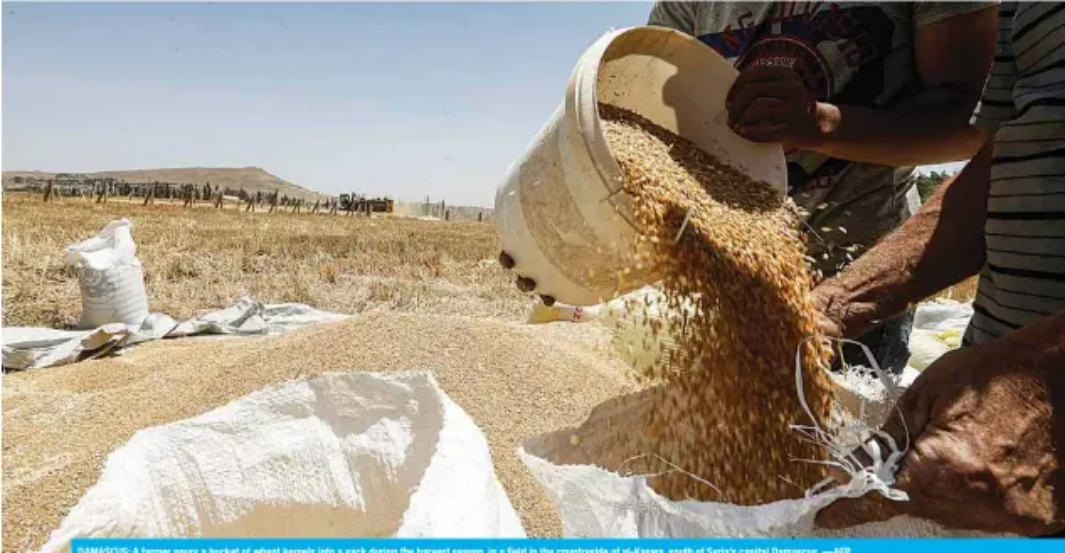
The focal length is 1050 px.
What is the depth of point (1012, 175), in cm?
118.2
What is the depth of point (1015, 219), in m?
1.173
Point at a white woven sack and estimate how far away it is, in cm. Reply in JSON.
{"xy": [653, 515], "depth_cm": 97.5}
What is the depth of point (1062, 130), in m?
1.132
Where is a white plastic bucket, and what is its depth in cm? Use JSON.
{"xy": [586, 175], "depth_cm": 130.2}
